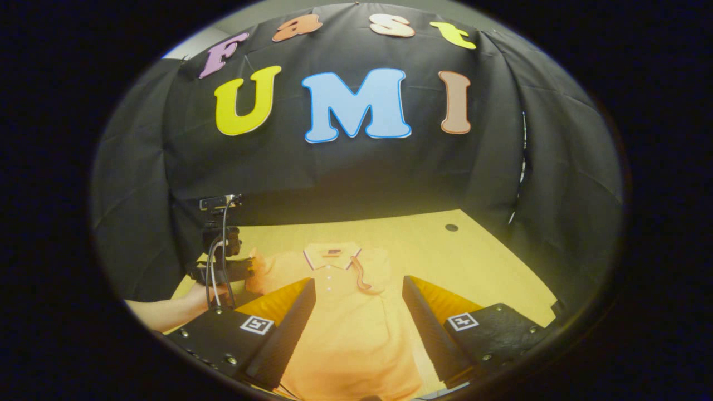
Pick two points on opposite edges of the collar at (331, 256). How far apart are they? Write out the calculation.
Actual size ≈ 15.2 cm
Edges: (304, 256), (355, 256)
Size in pixels = 355 − 304 = 51 px
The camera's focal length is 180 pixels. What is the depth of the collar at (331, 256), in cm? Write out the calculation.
Depth = focal length × actual size ÷ size in pixels = 180 × 15.2 ÷ 51 = 53.6 cm
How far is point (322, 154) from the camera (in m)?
0.574
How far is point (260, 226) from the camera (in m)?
0.658
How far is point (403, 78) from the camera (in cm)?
44.6
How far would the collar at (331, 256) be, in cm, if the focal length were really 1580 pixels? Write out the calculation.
Depth = focal length × actual size ÷ size in pixels = 1580 × 15.2 ÷ 51 = 470.9 cm
